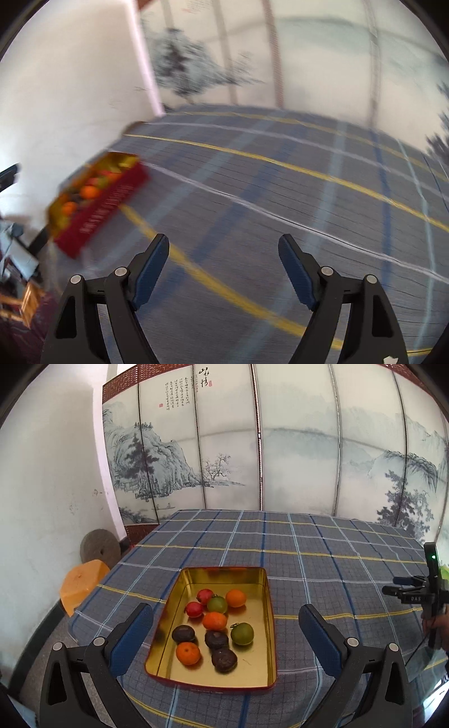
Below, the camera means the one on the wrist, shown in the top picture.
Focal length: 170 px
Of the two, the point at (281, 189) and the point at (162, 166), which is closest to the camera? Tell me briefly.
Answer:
The point at (281, 189) is closer to the camera.
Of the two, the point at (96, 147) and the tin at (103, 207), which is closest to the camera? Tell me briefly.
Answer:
The tin at (103, 207) is closer to the camera.
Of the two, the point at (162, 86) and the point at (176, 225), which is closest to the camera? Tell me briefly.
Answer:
The point at (176, 225) is closer to the camera.
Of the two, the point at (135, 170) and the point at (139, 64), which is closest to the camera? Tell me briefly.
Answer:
The point at (135, 170) is closer to the camera.
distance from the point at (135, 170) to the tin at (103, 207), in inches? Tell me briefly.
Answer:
My estimate is 3.4 inches.
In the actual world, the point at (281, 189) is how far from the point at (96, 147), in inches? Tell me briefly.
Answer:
Somewhere around 72.2 inches.
